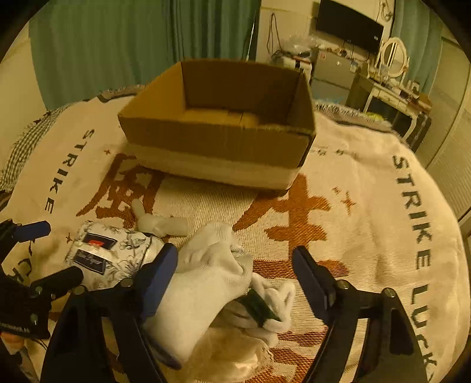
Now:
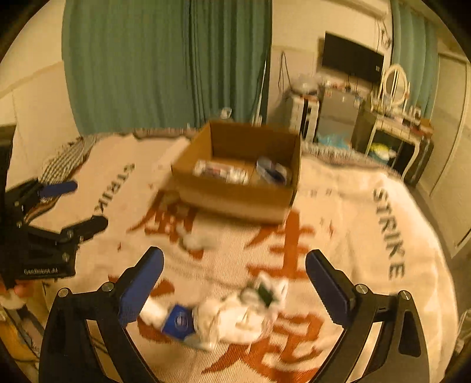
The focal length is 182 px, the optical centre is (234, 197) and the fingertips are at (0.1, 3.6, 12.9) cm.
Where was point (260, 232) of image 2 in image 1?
[251, 207]
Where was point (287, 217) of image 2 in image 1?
[291, 185]
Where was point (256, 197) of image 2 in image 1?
[250, 153]
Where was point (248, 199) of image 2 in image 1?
[237, 157]
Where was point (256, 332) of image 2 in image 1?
[250, 363]
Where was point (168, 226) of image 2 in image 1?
[123, 203]
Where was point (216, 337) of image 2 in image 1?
out of view
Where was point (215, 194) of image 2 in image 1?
[187, 152]
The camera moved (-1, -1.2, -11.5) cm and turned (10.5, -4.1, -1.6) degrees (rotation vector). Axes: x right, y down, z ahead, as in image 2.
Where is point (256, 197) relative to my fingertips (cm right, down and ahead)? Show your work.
Same point in image 1: (250, 153)
Lens distortion: small
Without the rotation = (250, 153) rotated by (-10.5, 4.1, 1.6) degrees = (263, 188)
Shift in y = 188 - 197 = -9 px, too small to triangulate
Depth by eye ≈ 29.3 cm
Right of the camera = (x - centre x) × depth / focal length = (256 - 234) × 29.3 / 182 = 3.5 cm
Down from the camera = (y - centre y) × depth / focal length = (197 - 197) × 29.3 / 182 = 0.0 cm
Offset = (right, down, depth) - fingertips = (3.5, 0.0, 29.3) - (0.1, 3.6, 12.9) = (3.4, -3.6, 16.4) cm
Is that point where the fingertips would close? no
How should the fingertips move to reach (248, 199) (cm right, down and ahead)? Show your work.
Same point in image 1: (237, 157)
Lens distortion: small
Without the rotation = (237, 157) rotated by (-10.5, 4.1, 1.6) degrees = (251, 191)
Shift in y = 191 - 199 = -8 px, too small to triangulate
Depth by eye ≈ 30.1 cm
Right of the camera = (x - centre x) × depth / focal length = (248 - 234) × 30.1 / 182 = 2.3 cm
Down from the camera = (y - centre y) × depth / focal length = (199 - 197) × 30.1 / 182 = 0.3 cm
Offset = (right, down, depth) - fingertips = (2.3, 0.3, 30.1) - (0.1, 3.6, 12.9) = (2.2, -3.3, 17.2) cm
Is that point where the fingertips would close? no
